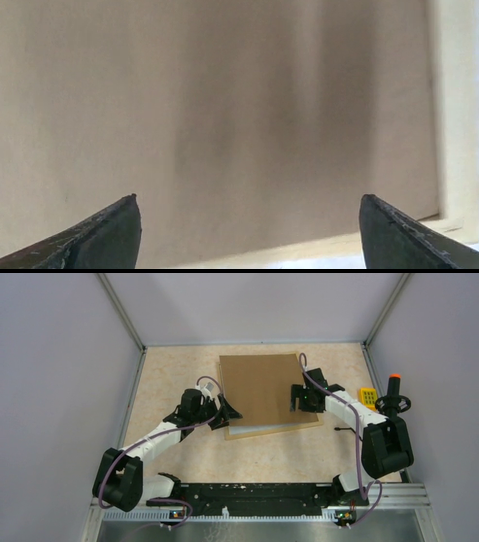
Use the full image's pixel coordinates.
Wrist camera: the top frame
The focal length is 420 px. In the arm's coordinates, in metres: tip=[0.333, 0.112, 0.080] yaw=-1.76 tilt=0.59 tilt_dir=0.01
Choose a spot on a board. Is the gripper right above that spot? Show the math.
Board: at (140, 54)
Going straight down, the gripper lands at: (268, 150)
Offset right in the picture ≈ -0.062 m
Offset up in the picture ≈ 0.045 m
Picture right, in the arm's axes = (cos(yaw), sin(yaw)) = (cos(-1.76), sin(-1.76)) = (-0.188, -0.982)
Picture up, in the arm's axes = (-sin(yaw), cos(yaw)) = (0.982, -0.188)
Move = offset right × picture right + offset up × picture up = -0.062 × (-0.188, -0.982) + 0.045 × (0.982, -0.188) = (0.056, 0.052) m
Goal = tip + move = (0.333, 0.112) + (0.056, 0.052) = (0.389, 0.164) m
Distance to move = √(0.056² + 0.052²) = 0.076 m
Lined up (within 0.02 m)? 0.076 ≥ 0.02, so no
